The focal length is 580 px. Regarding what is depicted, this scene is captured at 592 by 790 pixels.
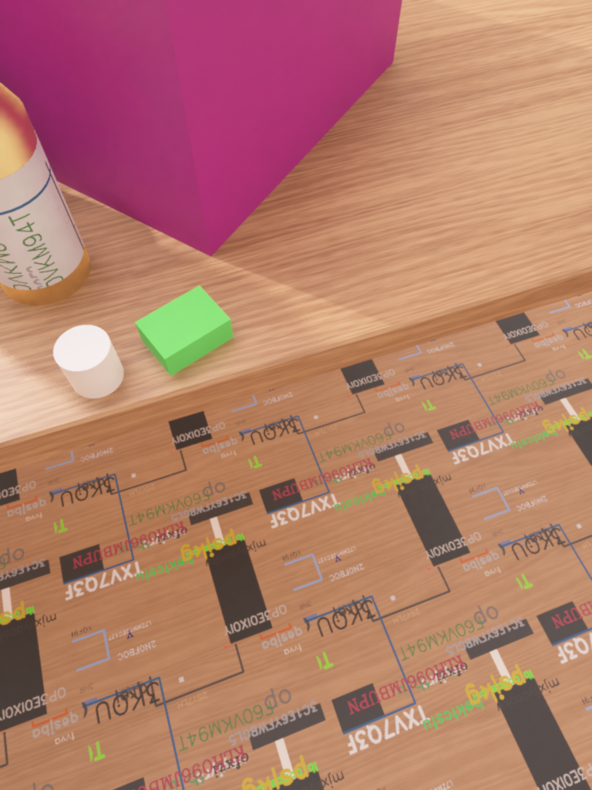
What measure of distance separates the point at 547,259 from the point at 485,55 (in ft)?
0.766

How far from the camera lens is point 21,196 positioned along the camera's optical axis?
0.975 feet

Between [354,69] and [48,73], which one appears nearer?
[48,73]

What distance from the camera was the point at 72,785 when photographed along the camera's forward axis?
88.6 cm

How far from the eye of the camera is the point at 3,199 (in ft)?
0.960

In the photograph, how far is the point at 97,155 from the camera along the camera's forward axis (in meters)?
0.364

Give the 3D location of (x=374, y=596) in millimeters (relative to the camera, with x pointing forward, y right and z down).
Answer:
(1026, 138, 356)

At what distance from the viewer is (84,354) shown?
0.307 metres

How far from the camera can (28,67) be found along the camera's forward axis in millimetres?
334

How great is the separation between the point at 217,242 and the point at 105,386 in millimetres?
124

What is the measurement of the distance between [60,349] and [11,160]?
0.309 feet

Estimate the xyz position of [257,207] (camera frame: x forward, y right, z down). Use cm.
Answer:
(40.4, -2.7, -13.0)

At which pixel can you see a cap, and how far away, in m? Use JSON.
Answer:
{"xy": [89, 361], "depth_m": 0.305}

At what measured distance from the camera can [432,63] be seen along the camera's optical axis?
0.490 metres

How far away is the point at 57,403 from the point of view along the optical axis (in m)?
0.325

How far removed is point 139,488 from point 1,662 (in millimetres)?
361

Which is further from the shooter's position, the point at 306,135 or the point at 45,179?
the point at 306,135

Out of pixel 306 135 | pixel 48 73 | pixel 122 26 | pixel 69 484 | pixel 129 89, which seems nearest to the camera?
pixel 122 26
